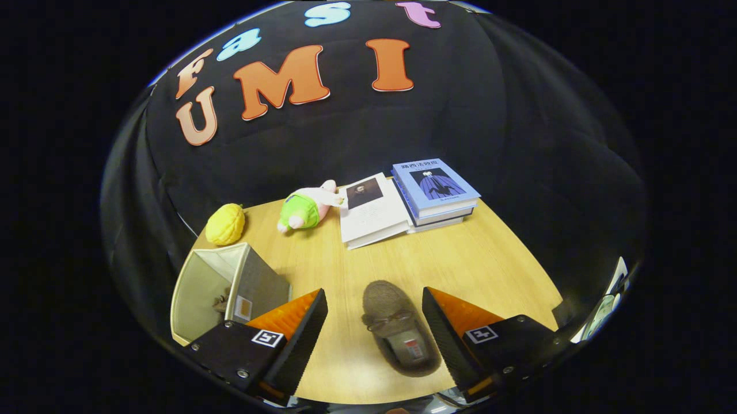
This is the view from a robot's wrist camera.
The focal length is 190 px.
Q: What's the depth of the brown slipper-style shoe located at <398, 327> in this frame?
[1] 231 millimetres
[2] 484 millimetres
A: [1]
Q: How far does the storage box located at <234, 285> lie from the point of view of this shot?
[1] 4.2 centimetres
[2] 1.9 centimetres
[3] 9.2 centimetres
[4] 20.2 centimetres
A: [4]
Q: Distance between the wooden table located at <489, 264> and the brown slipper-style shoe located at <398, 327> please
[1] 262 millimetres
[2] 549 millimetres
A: [1]
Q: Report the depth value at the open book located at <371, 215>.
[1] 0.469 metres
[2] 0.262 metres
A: [1]
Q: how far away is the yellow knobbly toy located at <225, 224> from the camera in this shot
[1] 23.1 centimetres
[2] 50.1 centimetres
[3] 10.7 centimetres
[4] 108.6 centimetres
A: [2]
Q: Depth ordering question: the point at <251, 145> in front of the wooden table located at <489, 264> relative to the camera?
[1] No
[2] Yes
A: [1]
